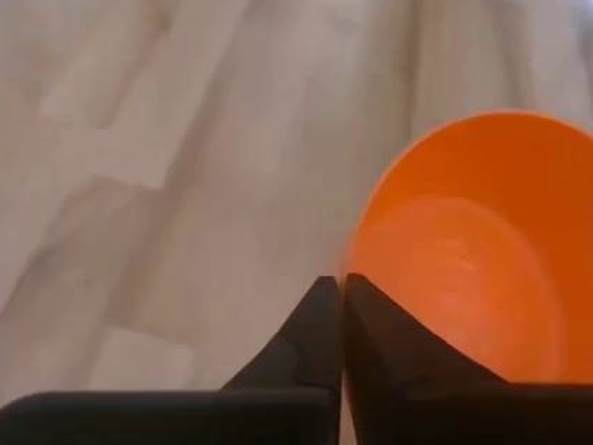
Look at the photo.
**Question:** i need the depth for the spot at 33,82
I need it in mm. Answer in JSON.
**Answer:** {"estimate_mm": 285}

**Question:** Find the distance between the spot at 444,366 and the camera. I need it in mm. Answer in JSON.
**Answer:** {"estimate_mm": 64}

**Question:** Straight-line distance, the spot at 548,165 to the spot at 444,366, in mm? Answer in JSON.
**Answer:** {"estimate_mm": 107}

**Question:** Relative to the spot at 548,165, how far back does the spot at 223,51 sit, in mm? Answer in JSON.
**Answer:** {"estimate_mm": 176}

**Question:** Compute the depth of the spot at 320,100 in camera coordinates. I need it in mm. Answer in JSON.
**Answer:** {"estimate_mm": 307}

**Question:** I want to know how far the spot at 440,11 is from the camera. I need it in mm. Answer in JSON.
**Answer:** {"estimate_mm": 378}

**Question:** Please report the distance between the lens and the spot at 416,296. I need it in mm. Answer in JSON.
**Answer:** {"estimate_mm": 144}

